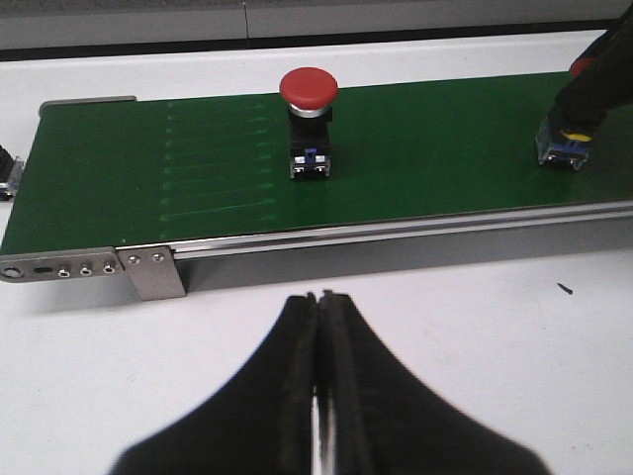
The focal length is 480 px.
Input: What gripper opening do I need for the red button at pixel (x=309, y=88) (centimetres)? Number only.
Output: 3.6
